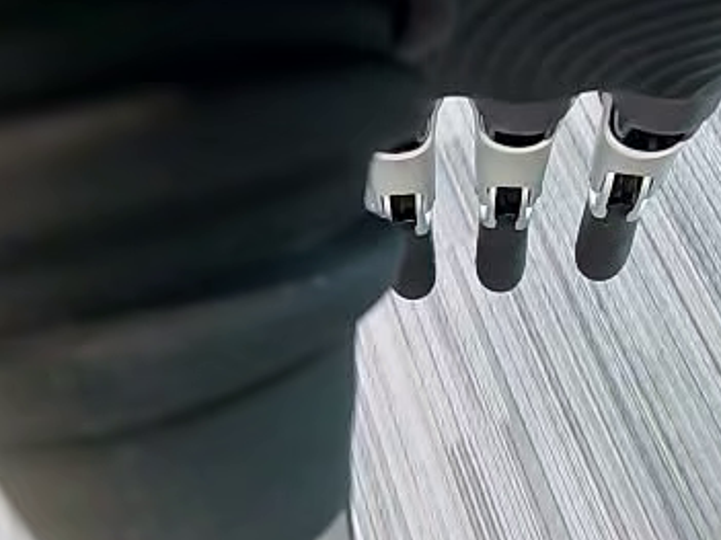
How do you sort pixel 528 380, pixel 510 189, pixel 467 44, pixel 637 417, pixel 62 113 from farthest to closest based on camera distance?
1. pixel 528 380
2. pixel 637 417
3. pixel 510 189
4. pixel 467 44
5. pixel 62 113

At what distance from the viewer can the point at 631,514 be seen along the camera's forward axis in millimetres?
499

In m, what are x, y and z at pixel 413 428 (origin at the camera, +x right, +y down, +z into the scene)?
(0.057, 0.169, 0.647)

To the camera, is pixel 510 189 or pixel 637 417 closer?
pixel 510 189

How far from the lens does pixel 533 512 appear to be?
21.72 inches

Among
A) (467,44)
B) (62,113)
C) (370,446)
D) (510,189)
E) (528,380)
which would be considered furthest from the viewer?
(370,446)

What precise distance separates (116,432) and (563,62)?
6.5cm

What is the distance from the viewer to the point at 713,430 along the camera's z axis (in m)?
0.477

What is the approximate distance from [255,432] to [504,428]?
570 millimetres

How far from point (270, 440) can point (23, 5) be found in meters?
0.037

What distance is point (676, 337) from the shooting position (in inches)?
20.17

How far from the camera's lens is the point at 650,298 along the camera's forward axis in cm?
53.4

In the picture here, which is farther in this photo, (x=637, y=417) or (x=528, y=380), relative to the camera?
(x=528, y=380)

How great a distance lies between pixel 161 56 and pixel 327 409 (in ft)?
0.112

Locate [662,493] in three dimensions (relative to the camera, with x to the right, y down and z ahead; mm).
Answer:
(262, 194, 488)

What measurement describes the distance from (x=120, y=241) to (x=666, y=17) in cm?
6.2

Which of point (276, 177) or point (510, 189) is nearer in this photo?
point (276, 177)

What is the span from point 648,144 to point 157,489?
0.115 m

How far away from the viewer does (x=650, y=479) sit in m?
0.497

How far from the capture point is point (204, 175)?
4.9 cm

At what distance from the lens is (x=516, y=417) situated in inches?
22.94

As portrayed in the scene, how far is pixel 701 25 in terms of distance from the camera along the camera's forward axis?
0.232 ft

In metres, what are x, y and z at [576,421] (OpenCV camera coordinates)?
(0.203, 0.142, 0.547)
